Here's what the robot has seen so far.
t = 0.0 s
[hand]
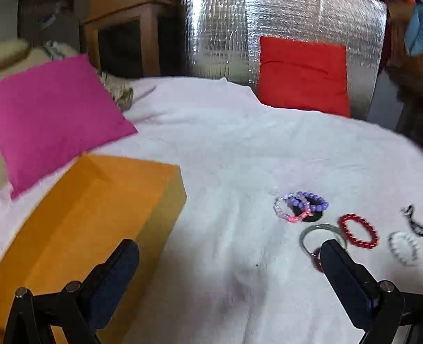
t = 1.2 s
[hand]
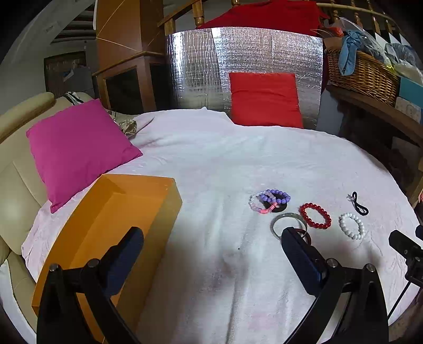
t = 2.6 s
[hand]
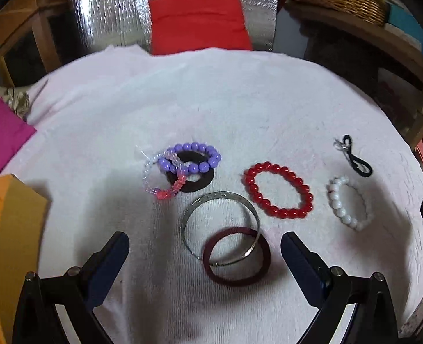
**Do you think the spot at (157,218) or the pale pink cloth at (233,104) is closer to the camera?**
Between the spot at (157,218) and the pale pink cloth at (233,104), the one closer to the camera is the spot at (157,218).

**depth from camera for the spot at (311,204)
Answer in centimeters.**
Relative to the camera, the spot at (311,204) sits at a depth of 14.3 cm.

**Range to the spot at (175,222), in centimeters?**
Seen from the camera, the spot at (175,222) lies at a depth of 14.3 cm.

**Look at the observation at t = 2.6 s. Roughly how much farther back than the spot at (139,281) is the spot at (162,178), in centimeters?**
The camera's distance to the spot at (162,178) is greater than its distance to the spot at (139,281) by 6.0 cm.

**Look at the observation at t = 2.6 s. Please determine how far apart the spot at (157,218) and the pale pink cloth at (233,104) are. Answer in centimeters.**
The spot at (157,218) and the pale pink cloth at (233,104) are 18.9 cm apart.

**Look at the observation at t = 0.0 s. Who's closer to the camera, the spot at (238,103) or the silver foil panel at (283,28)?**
Between the silver foil panel at (283,28) and the spot at (238,103), the nearer to the camera turns out to be the spot at (238,103).

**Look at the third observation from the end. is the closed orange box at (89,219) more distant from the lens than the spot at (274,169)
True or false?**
false

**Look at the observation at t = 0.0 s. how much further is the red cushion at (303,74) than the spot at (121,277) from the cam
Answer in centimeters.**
Relative to the spot at (121,277), the red cushion at (303,74) is further back by 67.8 cm.

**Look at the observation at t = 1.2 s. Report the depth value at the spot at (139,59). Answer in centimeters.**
The estimated depth of the spot at (139,59) from the camera is 66.4 cm.

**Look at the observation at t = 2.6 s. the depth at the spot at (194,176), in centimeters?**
Along the camera's viewing axis, the spot at (194,176) is 17.0 cm out.

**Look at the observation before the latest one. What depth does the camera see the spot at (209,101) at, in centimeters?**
The camera is separated from the spot at (209,101) by 100.1 cm.

